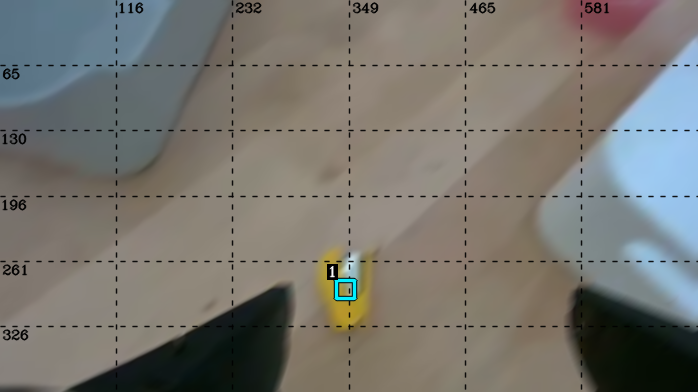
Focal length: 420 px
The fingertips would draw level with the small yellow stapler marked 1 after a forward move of 3.1 in.
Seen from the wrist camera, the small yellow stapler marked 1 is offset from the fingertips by 1.2 in left.
